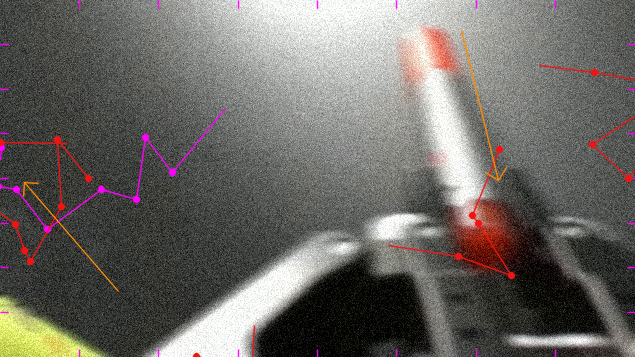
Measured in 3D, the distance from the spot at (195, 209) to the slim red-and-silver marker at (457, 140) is 127 mm.
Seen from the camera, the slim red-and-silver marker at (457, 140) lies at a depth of 179 mm.
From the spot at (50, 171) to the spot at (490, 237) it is 243 mm.
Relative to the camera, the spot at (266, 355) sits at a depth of 96 mm.
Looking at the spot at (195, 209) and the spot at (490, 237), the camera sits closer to the spot at (490, 237).
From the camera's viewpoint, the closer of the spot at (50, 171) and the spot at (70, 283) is the spot at (70, 283).
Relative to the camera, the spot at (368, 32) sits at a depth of 290 mm.
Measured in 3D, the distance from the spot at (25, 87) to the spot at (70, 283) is 163 mm.
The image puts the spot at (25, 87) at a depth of 371 mm.
